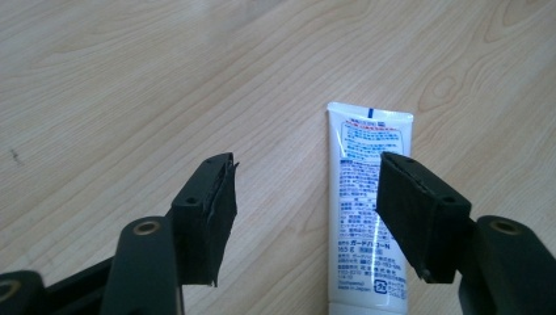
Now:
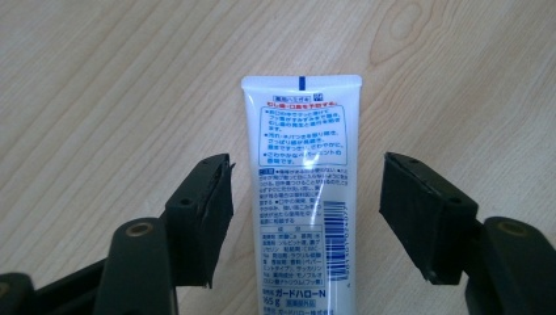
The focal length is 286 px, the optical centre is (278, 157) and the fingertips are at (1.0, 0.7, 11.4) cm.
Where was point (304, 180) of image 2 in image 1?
[373, 171]
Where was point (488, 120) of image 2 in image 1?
[505, 162]
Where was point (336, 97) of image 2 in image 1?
[394, 126]
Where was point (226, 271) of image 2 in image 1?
[297, 239]
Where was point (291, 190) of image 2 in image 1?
[365, 175]
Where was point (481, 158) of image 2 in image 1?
[501, 188]
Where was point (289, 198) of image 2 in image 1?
[363, 180]
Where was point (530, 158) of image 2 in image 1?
[539, 195]
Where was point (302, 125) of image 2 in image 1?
[370, 139]
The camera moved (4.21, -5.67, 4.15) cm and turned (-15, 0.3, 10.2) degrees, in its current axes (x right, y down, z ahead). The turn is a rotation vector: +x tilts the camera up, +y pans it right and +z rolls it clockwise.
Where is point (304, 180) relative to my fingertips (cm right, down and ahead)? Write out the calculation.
Same point in image 1: (373, 171)
Lens distortion: small
Without the rotation = (373, 171) rotated by (15, -0.3, -10.2) degrees = (368, 78)
Parallax in y = 78 − 180 = -102 px
Pixels from centre = 78 − 157 = -79 px
Depth = (focal length × move down − pixels from centre × move ahead) / parallax = (286 × (-5.67) − (-79) × 4.15) / (-102) = (-1621.62 − (-327.85)) / (-102) = -1293.77 / (-102) = 12.7 cm
Right of the camera = (x − centre x) × depth / focal length = (304 − 278) × 12.7 / 286 = 1.2 cm
Down from the camera = (y − centre y) × depth / focal length = (180 − 157) × 12.7 / 286 = 1.0 cm
From the fingertips = (right, down, depth) − fingertips = (1.2, 1.0, 12.7) − (1.0, 0.7, 11.4) = (0.2, 0.3, 1.3) cm
Is that point where the fingertips would close? maybe
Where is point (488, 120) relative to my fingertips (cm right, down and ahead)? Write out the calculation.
Same point in image 1: (505, 162)
Lens distortion: small
Without the rotation = (505, 162) rotated by (15, -0.3, -10.2) degrees = (504, 43)
Parallax in y = 43 − 120 = -77 px
Pixels from centre = 43 − 157 = -114 px
Depth = (focal length × move down − pixels from centre × move ahead) / parallax = (286 × (-5.67) − (-114) × 4.15) / (-77) = (-1621.62 − (-473.1)) / (-77) = -1148.52 / (-77) = 14.9 cm
Right of the camera ≈ 11.1 cm
Down from the camera ≈ -2.0 cm
From the fingertips = (right, down, depth) − fingertips = (11.1, -2.0, 14.9) − (1.0, 0.7, 11.4) = (10.1, -2.7, 3.5) cm
Is that point where the fingertips would close? no
